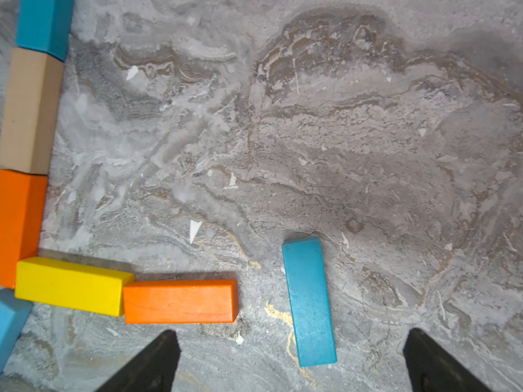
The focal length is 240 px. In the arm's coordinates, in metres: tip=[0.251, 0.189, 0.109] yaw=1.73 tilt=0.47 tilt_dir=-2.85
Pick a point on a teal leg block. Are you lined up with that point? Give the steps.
Teal leg block: pixel (311, 301)
Spot straight below the gripper: (302, 280)
Error right in the image ≈ 0.007 m
Error up in the image ≈ -0.015 m
Image right, in the arm's axes = (cos(yaw), sin(yaw)) = (cos(1.73), sin(1.73)) = (-0.159, 0.987)
Image up, in the arm's axes = (-sin(yaw), cos(yaw)) = (-0.987, -0.159)
Move = error right × image right + error up × image up = 0.007 × (-0.159, 0.987) + (-0.015) × (-0.987, -0.159) = (0.014, 0.009) m
Target = tip + move = (0.251, 0.189) + (0.014, 0.009) = (0.265, 0.198) m
Distance to move = √(0.014² + 0.009²) = 0.017 m
Lined up (within 0.02 m)? 0.017 < 0.02, so yes
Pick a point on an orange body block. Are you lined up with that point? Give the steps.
Orange body block: pixel (180, 301)
Spot straight below the gripper: (302, 280)
Error right in the image ≈ -0.096 m
Error up in the image ≈ -0.018 m
Image right, in the arm's axes = (cos(yaw), sin(yaw)) = (cos(1.73), sin(1.73)) = (-0.159, 0.987)
Image up, in the arm's axes = (-sin(yaw), cos(yaw)) = (-0.987, -0.159)
Move = error right × image right + error up × image up = -0.096 × (-0.159, 0.987) + (-0.018) × (-0.987, -0.159) = (0.033, -0.092) m
Target = tip + move = (0.251, 0.189) + (0.033, -0.092) = (0.284, 0.097) m
Distance to move = √(0.033² + (-0.092)²) = 0.098 m
Lined up (within 0.02 m)? 0.098 ≥ 0.02, so no
